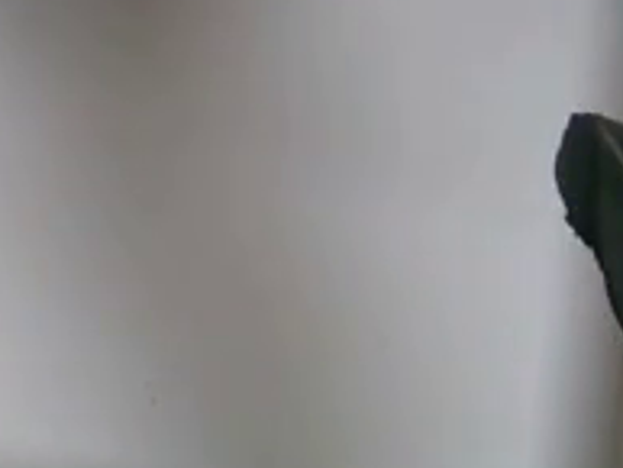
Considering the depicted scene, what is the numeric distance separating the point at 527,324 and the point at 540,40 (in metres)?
0.097

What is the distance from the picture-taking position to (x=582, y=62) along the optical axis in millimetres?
379

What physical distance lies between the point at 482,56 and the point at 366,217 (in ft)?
0.222

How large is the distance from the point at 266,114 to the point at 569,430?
15.0 cm

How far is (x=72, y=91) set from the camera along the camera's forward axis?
36.5 cm

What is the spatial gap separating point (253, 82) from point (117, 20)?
0.172 ft

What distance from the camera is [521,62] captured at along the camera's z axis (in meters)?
0.377

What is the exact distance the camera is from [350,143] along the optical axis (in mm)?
374

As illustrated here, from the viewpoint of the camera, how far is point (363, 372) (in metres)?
0.386

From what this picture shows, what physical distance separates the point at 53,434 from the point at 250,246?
0.098m

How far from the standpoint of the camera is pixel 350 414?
387mm

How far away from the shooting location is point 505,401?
0.389m

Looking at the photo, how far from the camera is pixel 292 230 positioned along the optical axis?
1.237 ft

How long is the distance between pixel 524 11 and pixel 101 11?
145 millimetres

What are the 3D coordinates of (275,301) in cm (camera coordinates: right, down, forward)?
(-1.4, 2.3, 38.1)

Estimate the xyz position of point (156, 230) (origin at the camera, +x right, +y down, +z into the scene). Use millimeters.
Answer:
(-55, -2, 374)

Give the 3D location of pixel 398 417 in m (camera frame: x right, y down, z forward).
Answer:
(0.028, 0.063, 0.388)

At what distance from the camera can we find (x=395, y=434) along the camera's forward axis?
388 mm
